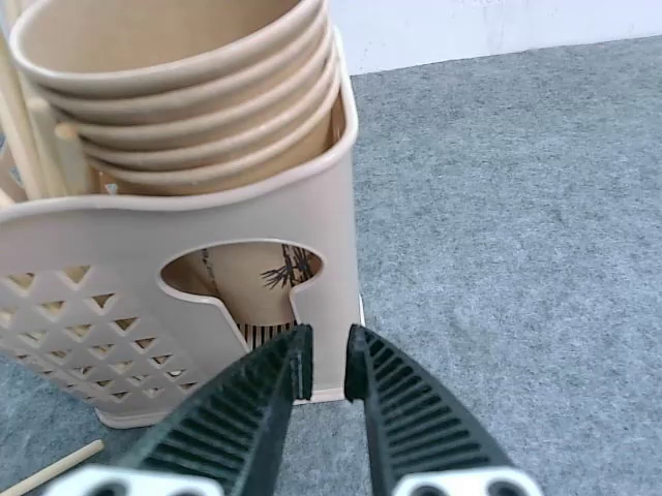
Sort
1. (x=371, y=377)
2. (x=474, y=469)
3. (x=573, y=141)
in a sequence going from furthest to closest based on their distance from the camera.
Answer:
(x=573, y=141) → (x=371, y=377) → (x=474, y=469)

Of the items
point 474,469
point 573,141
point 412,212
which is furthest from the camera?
point 573,141

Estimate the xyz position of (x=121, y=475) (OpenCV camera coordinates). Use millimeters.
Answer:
(-33, 34, 69)

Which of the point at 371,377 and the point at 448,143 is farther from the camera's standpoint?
the point at 448,143

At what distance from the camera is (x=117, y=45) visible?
0.135 metres

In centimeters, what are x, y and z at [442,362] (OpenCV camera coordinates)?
(5.2, 6.0, 24.6)

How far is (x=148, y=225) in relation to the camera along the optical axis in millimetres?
121

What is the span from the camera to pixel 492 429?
221mm

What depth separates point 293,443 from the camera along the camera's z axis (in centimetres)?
22.4

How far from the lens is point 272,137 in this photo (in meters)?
0.110

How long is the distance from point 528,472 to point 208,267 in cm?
16.6

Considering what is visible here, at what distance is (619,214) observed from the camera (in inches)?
12.16

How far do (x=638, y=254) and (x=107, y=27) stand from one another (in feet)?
0.976

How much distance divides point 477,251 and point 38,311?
0.235 meters

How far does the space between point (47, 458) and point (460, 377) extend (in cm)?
20.9

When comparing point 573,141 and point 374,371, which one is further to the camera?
point 573,141

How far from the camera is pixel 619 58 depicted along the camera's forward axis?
0.446 metres

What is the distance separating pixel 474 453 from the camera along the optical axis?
0.278 ft

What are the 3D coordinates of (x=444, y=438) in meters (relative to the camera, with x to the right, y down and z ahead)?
(0.019, 0.036, 0.088)

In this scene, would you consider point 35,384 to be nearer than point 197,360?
No

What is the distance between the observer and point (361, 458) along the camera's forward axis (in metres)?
0.217

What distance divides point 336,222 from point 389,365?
4.5 centimetres

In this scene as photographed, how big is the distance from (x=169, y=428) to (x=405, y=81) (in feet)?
1.380
